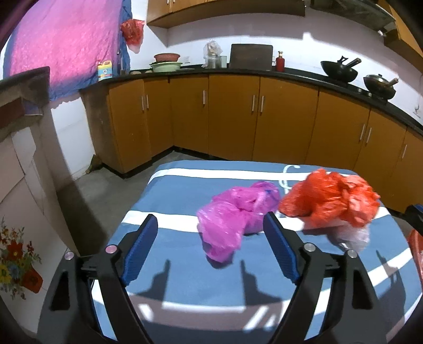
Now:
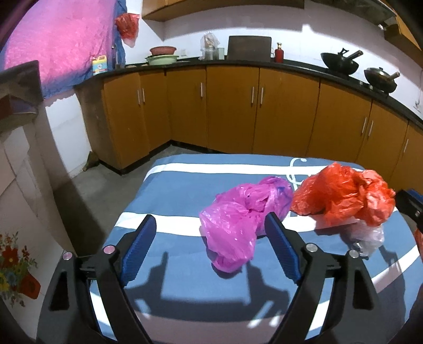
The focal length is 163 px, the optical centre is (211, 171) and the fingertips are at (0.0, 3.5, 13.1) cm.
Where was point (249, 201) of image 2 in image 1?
[239, 202]
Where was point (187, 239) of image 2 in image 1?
[185, 235]
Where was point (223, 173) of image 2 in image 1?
[220, 178]
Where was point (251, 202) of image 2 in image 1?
[241, 202]
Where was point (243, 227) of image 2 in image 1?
[234, 223]
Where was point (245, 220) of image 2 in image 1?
[235, 217]
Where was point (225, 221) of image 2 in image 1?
[218, 218]
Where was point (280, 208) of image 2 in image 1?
[267, 209]
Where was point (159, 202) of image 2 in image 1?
[161, 202]
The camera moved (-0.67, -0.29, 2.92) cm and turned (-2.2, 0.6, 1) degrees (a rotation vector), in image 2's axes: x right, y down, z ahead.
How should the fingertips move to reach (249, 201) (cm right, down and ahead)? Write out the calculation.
Same point in image 1: (239, 202)
Lens distortion: small
With the camera's turn undone = (239, 202) rotated by (2.2, -0.6, -1) degrees = (238, 195)
Disparity in x = 238 − 249 = -11 px
Pixels from centre = 238 − 211 = 27 px
Depth = (focal length × move right − pixels from centre × move ahead) / disparity = (163 × (-0.67) − 27 × 2.92) / (-11) = (-109.21 − 78.84) / (-11) = -188.05 / (-11) = 17.1 cm
Right of the camera = (x − centre x) × depth / focal length = (249 − 211) × 17.1 / 163 = 4.0 cm
Down from the camera = (y − centre y) × depth / focal length = (201 − 171) × 17.1 / 163 = 3.1 cm
From the fingertips = (right, down, depth) − fingertips = (4.0, 3.1, 17.1) − (0.0, 3.5, 13.1) = (4.0, -0.4, 4.0) cm
Would closing now pinch that exact spot? no
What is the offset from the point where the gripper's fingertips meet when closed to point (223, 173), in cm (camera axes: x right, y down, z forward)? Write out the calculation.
Same point in image 1: (220, 178)
Lens distortion: small
With the camera's turn undone = (220, 178) rotated by (2.2, -0.6, -1) degrees = (218, 172)
Disparity in x = 218 − 223 = -5 px, too small to triangulate
Depth by eye ≈ 29.3 cm
Right of the camera = (x − centre x) × depth / focal length = (223 − 211) × 29.3 / 163 = 2.2 cm
Down from the camera = (y − centre y) × depth / focal length = (173 − 171) × 29.3 / 163 = 0.4 cm
From the fingertips = (right, down, depth) − fingertips = (2.2, 0.4, 29.3) − (0.0, 3.5, 13.1) = (2.2, -3.1, 16.2) cm
Would closing now pinch that exact spot? no
